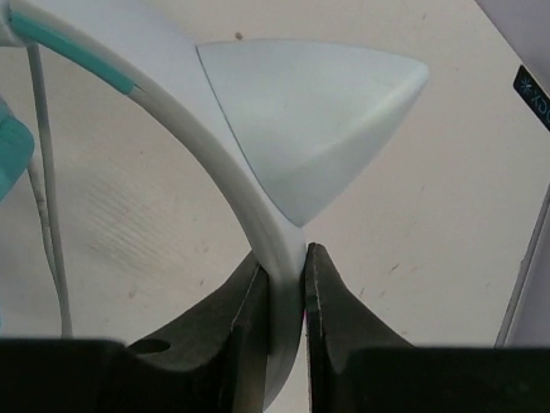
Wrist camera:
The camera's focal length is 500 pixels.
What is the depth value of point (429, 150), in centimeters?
approx. 46.1 cm
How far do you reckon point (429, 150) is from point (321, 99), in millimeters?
approx. 382 mm
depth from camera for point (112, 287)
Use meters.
approx. 0.323 m
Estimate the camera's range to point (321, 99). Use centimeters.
approx. 10.6 cm
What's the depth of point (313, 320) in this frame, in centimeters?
approx. 9.1 cm
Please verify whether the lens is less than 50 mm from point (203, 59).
no
